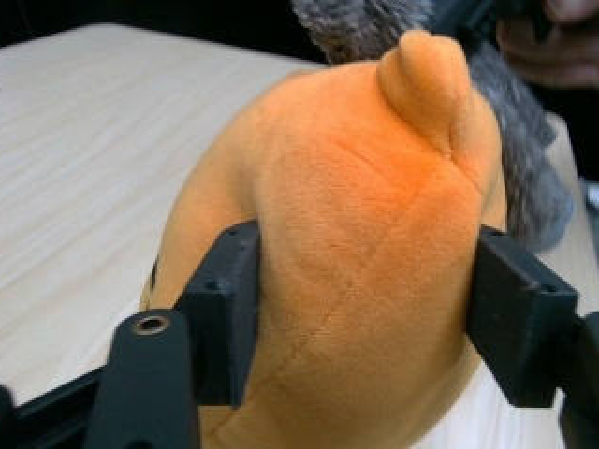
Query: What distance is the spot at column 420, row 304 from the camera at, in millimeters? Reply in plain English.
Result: The estimated depth of the spot at column 420, row 304 from the camera is 80 mm.
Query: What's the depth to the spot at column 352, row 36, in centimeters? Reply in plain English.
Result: The camera is separated from the spot at column 352, row 36 by 13.1 cm.
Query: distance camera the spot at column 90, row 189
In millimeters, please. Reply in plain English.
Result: Looking through the camera, the spot at column 90, row 189 is about 270 mm away.
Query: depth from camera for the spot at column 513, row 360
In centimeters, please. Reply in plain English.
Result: The spot at column 513, row 360 sits 6.9 cm from the camera.
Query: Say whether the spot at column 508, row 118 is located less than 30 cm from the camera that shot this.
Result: yes
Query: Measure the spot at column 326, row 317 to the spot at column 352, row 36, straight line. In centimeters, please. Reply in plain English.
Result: The distance of the spot at column 326, row 317 from the spot at column 352, row 36 is about 9.5 cm.
